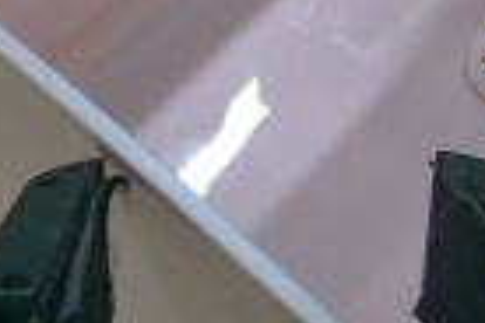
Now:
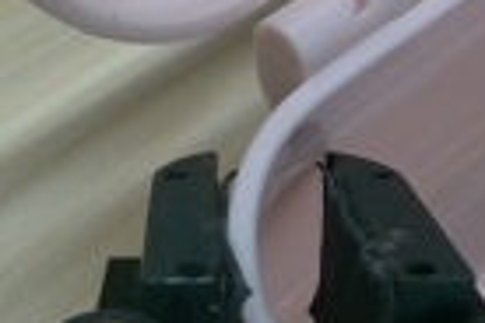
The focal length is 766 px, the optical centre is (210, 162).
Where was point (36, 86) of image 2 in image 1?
out of view
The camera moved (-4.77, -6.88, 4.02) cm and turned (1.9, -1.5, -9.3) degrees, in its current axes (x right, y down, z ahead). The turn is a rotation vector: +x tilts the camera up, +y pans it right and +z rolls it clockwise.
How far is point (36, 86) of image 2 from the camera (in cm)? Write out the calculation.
In image 1: out of view, so can't triangulate
Estimated depth ≈ 23.4 cm
